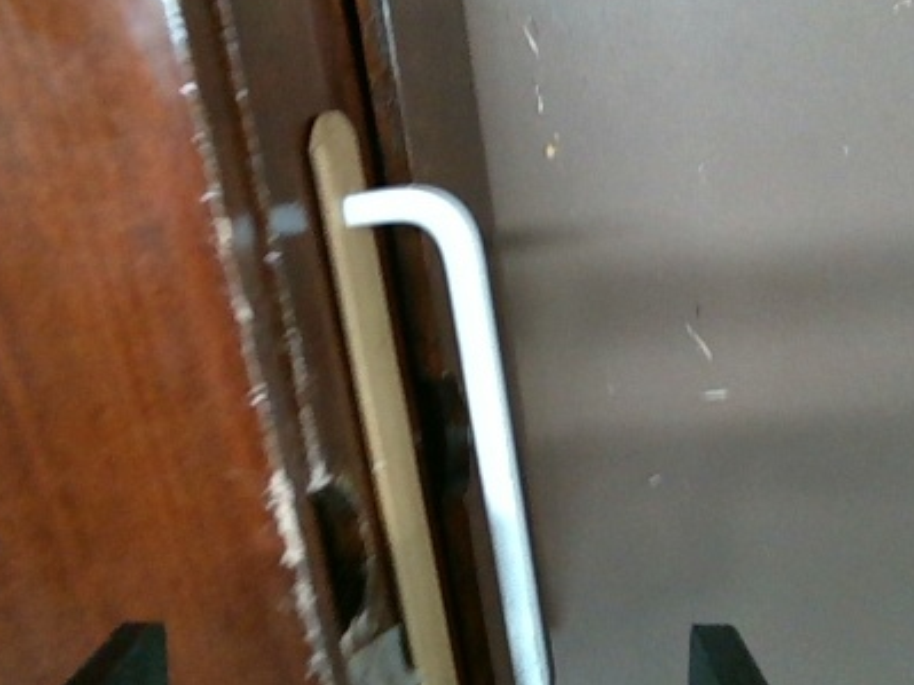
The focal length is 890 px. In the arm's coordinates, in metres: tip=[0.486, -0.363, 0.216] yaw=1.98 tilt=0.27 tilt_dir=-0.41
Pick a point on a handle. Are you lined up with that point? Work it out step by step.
Handle: at (491, 463)
Going straight down, the gripper lands at: (498, 480)
Error right in the picture ~ -0.002 m
Error up in the picture ~ 0.005 m
Picture right, in the arm's axes = (cos(yaw), sin(yaw)) = (cos(1.98), sin(1.98)) = (-0.398, 0.917)
Picture up, in the arm's axes = (-sin(yaw), cos(yaw)) = (-0.917, -0.398)
Move = error right * picture right + error up * picture up = -0.002 * (-0.398, 0.917) + 0.005 * (-0.917, -0.398) = (-0.004, -0.004) m
Goal = tip + move = (0.486, -0.363) + (-0.004, -0.004) = (0.482, -0.367) m
Distance to move = sqrt((-0.004)**2 + (-0.004)**2) = 0.006 m
Lined up (within 0.02 m)? 0.006 < 0.02, so yes
